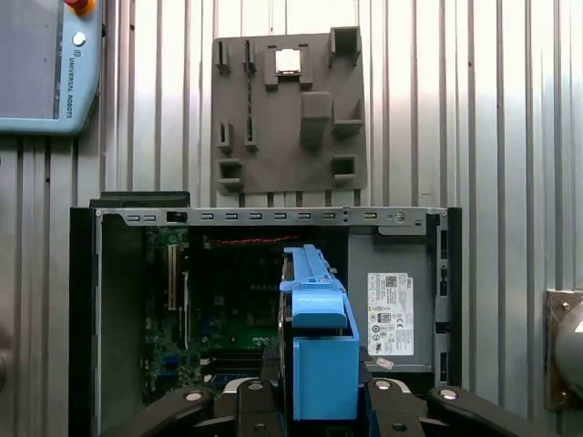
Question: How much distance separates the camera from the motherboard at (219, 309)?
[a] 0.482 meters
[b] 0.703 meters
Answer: [a] 0.482 meters

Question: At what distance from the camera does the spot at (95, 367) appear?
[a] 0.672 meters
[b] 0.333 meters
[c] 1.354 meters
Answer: [b] 0.333 meters

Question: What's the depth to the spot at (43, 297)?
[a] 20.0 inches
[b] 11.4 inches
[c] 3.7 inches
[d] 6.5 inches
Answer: [a] 20.0 inches

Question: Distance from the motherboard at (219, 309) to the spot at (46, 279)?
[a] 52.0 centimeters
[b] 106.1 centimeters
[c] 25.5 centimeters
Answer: [c] 25.5 centimeters

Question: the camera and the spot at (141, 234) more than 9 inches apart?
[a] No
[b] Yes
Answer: [b] Yes

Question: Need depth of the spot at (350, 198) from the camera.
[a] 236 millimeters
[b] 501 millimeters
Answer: [b] 501 millimeters

